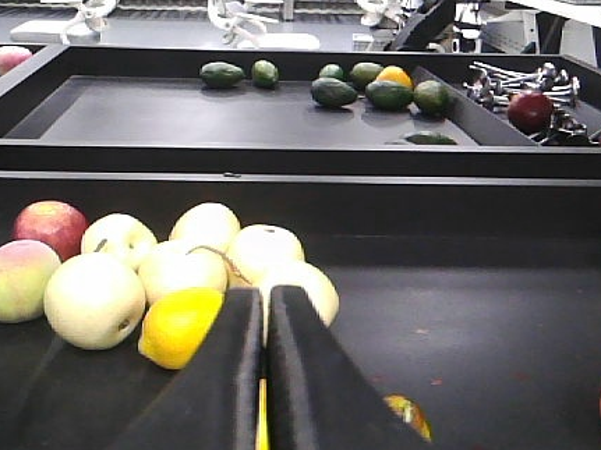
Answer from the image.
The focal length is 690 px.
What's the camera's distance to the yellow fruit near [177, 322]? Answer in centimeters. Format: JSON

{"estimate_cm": 56.2}

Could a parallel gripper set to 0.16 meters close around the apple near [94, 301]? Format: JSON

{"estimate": true}

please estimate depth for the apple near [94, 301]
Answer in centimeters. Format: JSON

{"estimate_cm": 58.2}

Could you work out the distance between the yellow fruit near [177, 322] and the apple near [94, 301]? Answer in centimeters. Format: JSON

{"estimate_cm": 7.7}

